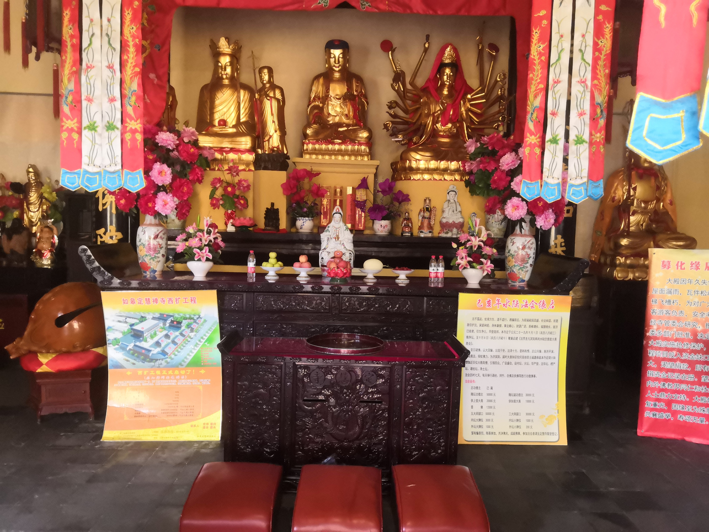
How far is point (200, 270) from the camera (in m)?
4.498
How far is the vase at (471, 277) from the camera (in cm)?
464.8
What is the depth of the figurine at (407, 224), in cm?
535.8
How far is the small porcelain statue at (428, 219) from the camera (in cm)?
536.6
